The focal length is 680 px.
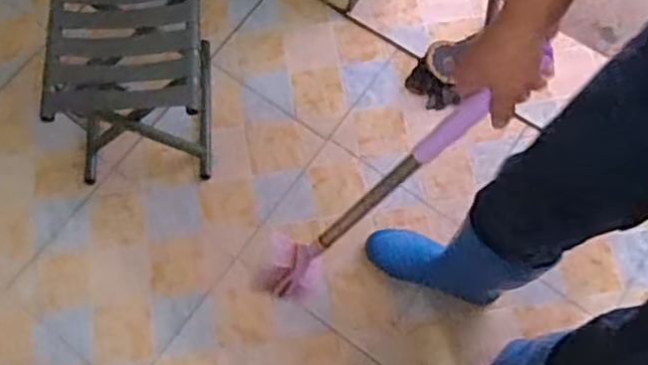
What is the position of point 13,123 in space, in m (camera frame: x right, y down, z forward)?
(-0.598, -0.114, 1.235)

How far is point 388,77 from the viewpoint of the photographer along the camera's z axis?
1.360m

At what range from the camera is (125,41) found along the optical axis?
1026 mm

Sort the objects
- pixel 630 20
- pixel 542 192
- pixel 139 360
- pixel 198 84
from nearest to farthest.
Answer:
pixel 542 192 → pixel 198 84 → pixel 139 360 → pixel 630 20

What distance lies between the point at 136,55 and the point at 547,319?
0.831 metres

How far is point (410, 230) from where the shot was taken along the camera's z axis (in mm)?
1239

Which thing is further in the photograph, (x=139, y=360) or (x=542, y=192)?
(x=139, y=360)

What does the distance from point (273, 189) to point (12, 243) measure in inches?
18.99

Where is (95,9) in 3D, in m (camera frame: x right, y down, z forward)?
(-0.366, -0.276, 1.033)

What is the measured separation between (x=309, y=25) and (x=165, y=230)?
0.523 meters

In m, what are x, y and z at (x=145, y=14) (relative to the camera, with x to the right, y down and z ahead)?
(-0.290, -0.270, 1.049)

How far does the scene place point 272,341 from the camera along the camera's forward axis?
3.850 ft

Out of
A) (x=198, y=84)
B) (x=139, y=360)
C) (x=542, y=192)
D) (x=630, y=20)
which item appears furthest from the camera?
(x=630, y=20)

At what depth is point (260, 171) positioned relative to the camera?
127.6cm

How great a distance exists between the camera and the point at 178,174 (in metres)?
1.272

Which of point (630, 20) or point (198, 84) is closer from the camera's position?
point (198, 84)

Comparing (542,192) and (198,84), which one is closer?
(542,192)

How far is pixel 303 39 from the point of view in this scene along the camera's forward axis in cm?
137.7

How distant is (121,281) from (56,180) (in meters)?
0.229

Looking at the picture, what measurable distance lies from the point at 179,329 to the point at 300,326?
0.693 ft

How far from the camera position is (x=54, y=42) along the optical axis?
0.999m

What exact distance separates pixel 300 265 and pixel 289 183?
441 mm

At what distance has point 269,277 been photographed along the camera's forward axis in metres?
0.857
